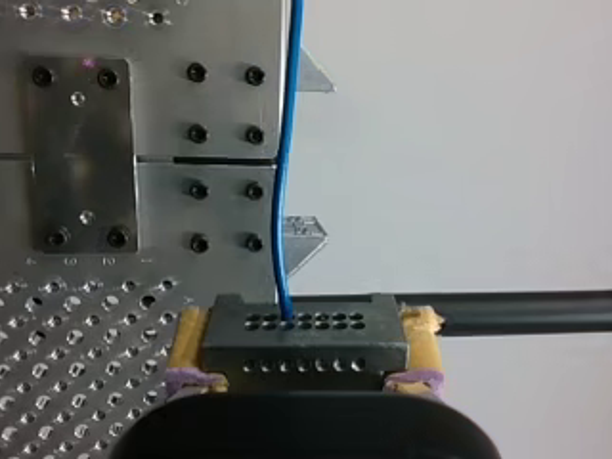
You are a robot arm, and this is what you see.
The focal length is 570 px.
1. Pick the nearer of the spot at <209, 230> and the spot at <502, 322>. Answer in JSON.
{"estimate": "spot at <209, 230>"}
2. How far away from the viewer does the spot at <377, 197> sit in m? Answer in JSON.
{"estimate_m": 0.365}
3. How far from the spot at <209, 230> is the spot at <192, 228> in m? Answer in JSON.
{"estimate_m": 0.009}
4. Give the depth of the spot at <341, 196> relative to the camera. Answer in m. Answer in JSON.
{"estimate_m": 0.364}
5. Looking at this photo, what's the depth of the spot at <73, 406> in m? Answer in JSON.
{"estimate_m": 0.335}
6. For this image, is the spot at <333, 142> less than 0.17 metres away from the camera? Answer in JSON.
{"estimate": false}
7. From this vantage point, how far off is the spot at <192, 228> in m? Answer in JSON.
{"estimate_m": 0.319}
